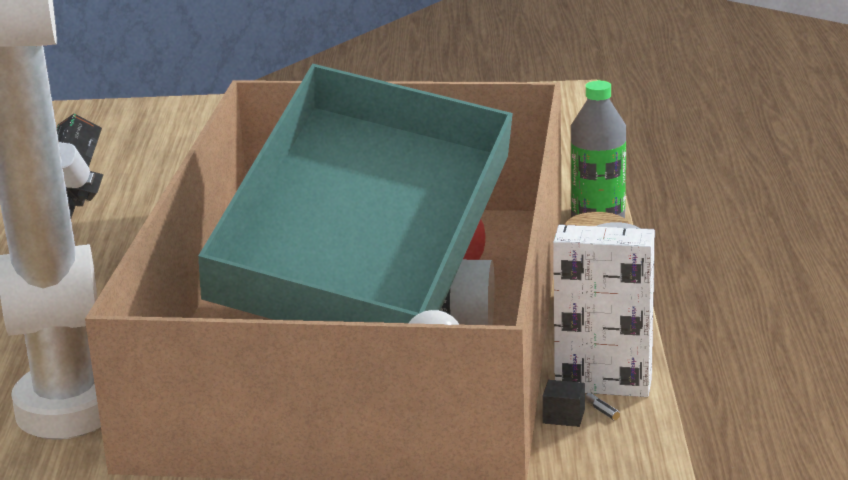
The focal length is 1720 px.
**Question:** Please determine how far apart point (393,397) and the bottle at pixel (598,154) are. Round it.
**Answer:** 2 ft

**Question:** Between point (227,161) and the block at pixel (563,403), how far is it? Round it.
**Answer:** 2 ft

**Question:** Which of these is closer to the viewer: the battery at pixel (602,406) or the bottle at pixel (598,154)?
**Answer:** the battery

**Question:** depth of the box at pixel (604,308)
Round it.
**Answer:** 6 ft

**Question:** Looking at this photo, what's the depth of the block at pixel (563,403)? Round it.
**Answer:** 6 ft

**Question:** In the actual world, the battery at pixel (602,406) is how far from point (412,214)? Round it.
**Answer:** 1 ft

**Question:** Need depth of point (217,157) from the camera. Round it.
**Answer:** 7 ft

